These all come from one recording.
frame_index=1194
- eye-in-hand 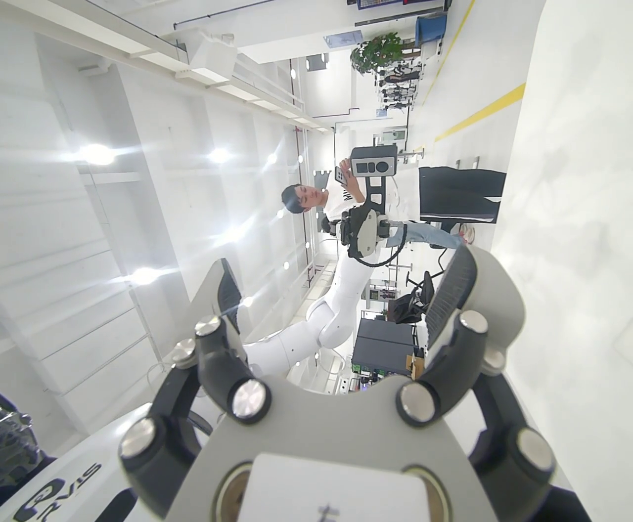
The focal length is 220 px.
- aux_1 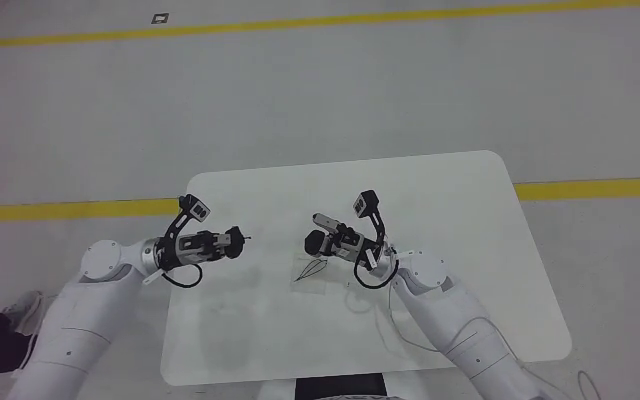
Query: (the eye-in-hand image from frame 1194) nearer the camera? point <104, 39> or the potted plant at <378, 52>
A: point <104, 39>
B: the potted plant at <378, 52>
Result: A
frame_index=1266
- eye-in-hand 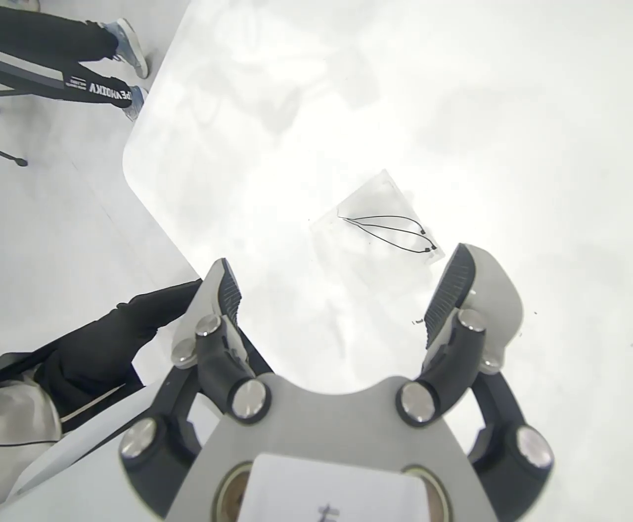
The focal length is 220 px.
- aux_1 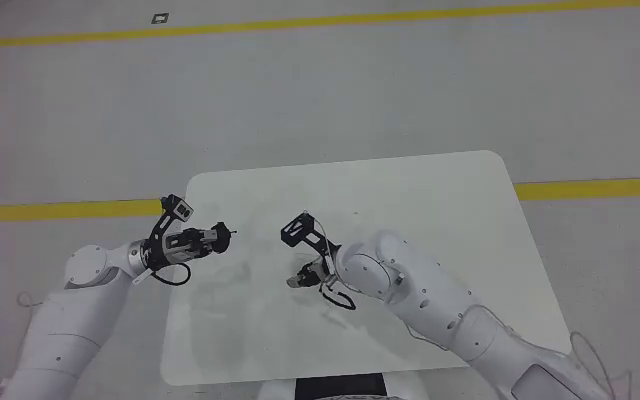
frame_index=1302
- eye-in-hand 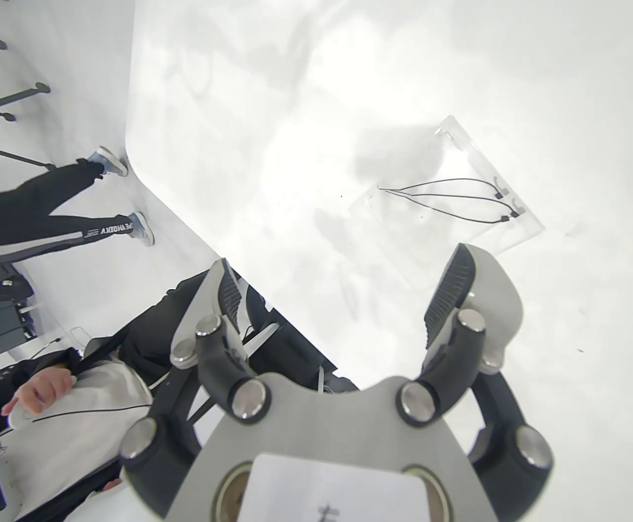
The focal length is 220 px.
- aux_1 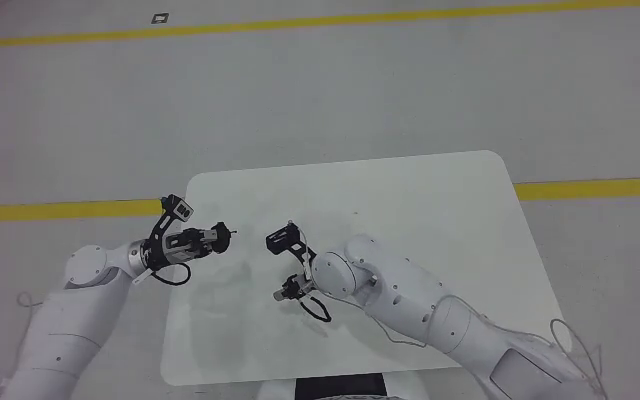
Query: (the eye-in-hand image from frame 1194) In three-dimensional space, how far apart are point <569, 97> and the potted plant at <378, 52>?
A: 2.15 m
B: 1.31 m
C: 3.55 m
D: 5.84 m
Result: D
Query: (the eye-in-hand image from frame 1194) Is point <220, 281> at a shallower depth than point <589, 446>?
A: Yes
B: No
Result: A
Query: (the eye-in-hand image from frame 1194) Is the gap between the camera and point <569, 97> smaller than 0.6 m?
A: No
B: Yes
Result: B
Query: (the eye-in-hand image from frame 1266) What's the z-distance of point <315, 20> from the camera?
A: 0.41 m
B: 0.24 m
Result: B
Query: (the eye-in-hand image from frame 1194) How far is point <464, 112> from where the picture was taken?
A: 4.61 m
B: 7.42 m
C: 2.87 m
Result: C
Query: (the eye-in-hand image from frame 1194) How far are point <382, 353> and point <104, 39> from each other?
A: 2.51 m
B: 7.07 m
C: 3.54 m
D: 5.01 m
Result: B
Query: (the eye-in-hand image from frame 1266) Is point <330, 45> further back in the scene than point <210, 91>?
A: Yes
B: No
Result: B
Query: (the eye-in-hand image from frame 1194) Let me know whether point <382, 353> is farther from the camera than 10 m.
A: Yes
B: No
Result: B
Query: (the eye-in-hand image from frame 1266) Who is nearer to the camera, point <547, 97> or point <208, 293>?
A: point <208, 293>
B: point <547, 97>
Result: A
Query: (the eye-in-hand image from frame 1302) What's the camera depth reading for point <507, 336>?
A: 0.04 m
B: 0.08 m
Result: B
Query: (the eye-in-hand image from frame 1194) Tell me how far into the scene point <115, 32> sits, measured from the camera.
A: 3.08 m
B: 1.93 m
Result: A
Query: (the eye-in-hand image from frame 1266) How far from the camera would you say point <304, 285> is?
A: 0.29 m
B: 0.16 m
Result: A
